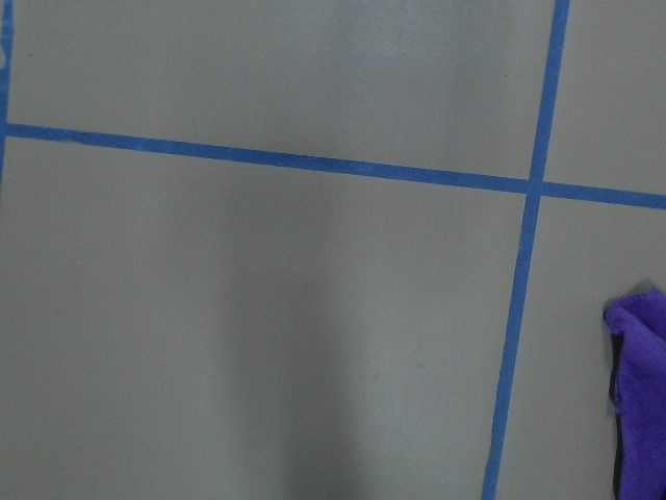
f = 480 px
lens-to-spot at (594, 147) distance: 13.2 inches.
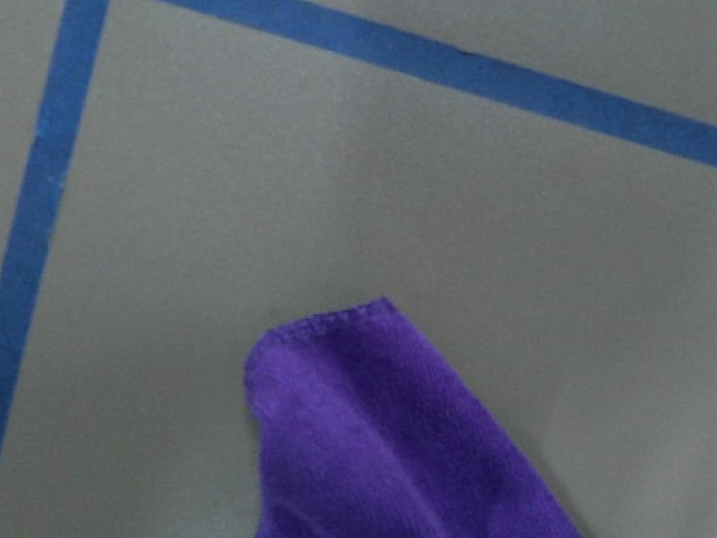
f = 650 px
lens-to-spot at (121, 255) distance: 6.5 inches.
